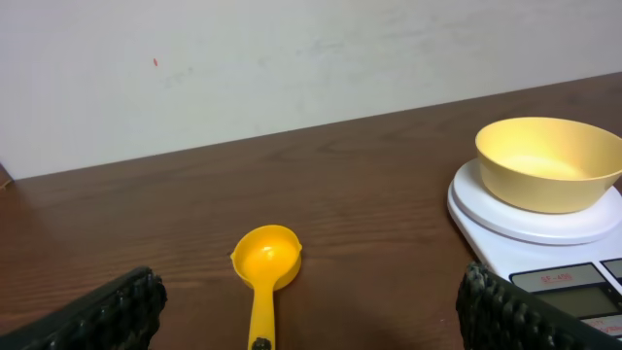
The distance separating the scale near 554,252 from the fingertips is 10.1 inches.
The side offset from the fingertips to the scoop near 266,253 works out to 1.8 inches to the left.
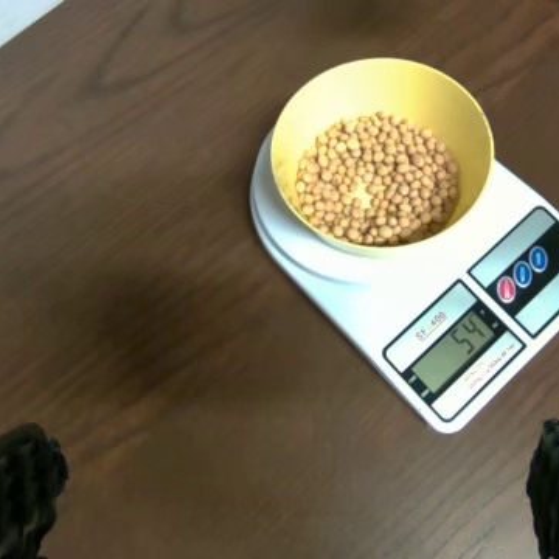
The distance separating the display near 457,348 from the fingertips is 8.7 inches.
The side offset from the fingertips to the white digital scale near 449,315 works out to 3.5 inches to the right.
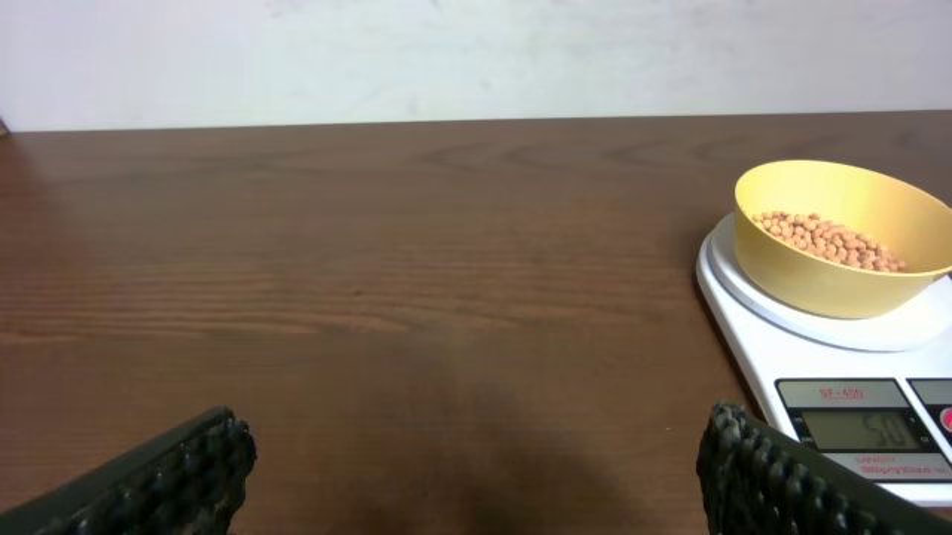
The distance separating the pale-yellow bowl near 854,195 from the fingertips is 13.9 inches.
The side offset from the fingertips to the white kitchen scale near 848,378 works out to 7.9 inches to the right.
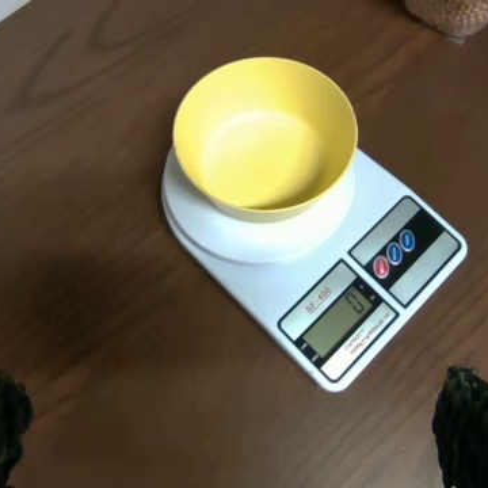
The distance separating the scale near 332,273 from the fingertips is 9.0 inches.
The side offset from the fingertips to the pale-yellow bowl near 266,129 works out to 0.9 inches to the right.
